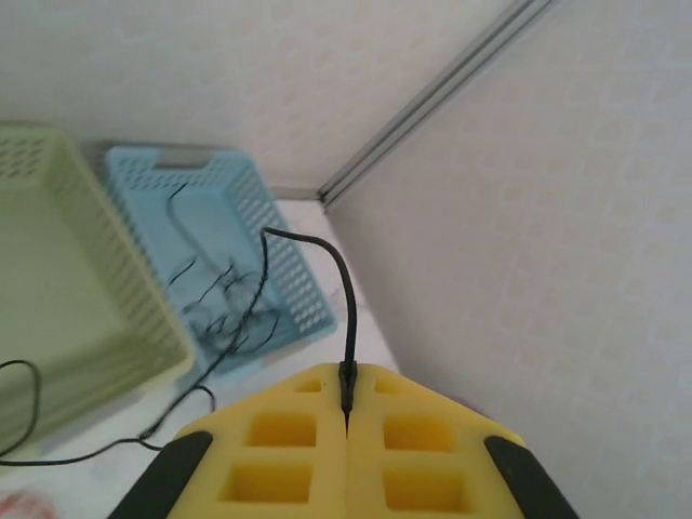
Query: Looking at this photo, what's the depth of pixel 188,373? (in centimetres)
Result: 44.1cm
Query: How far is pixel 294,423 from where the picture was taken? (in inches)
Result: 2.9in
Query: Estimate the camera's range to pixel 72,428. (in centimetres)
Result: 32.3cm
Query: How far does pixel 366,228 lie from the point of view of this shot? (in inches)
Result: 33.5in
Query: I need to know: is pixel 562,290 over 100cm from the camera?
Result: No
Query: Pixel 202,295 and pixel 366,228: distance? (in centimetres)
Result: 39.3cm
